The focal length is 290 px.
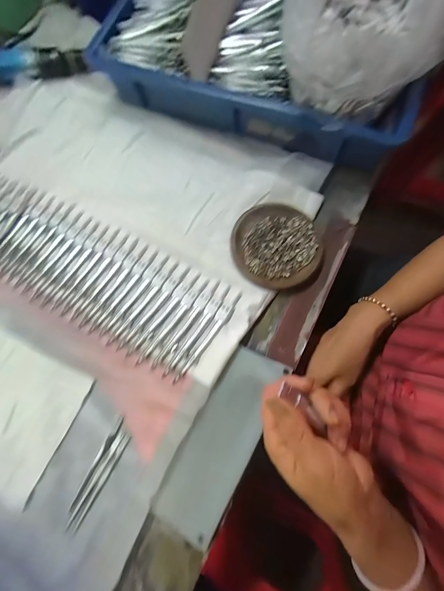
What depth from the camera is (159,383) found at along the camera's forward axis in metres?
0.344

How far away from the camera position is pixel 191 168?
0.398 meters

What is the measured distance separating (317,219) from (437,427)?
0.256 m

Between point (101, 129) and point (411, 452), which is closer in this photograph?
point (411, 452)

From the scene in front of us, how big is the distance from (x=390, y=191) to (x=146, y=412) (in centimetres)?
108.8

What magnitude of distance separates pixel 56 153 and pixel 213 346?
0.379 m

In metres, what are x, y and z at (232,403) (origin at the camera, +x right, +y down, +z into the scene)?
(0.013, 0.118, 0.325)

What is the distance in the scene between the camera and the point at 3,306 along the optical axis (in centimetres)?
38.8

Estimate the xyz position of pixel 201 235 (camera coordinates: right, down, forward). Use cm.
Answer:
(-2.6, -8.1, 38.2)

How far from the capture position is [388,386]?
1.039 feet

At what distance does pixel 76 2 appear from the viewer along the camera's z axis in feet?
1.559

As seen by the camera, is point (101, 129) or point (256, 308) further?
point (101, 129)

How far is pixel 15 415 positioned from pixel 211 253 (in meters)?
0.295

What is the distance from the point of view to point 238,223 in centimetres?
36.3

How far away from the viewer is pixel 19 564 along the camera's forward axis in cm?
32.6

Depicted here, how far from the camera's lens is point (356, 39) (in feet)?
0.946

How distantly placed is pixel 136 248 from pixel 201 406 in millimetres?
214

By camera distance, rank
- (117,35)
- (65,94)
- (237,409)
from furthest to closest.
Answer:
(65,94) > (117,35) > (237,409)

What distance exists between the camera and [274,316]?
1.181ft

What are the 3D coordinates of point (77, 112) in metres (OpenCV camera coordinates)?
(-0.228, -0.294, 0.460)

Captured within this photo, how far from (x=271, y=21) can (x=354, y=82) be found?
0.698ft

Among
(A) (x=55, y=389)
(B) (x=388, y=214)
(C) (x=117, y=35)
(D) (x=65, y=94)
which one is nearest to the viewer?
(A) (x=55, y=389)

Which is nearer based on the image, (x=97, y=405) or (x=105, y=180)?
(x=97, y=405)
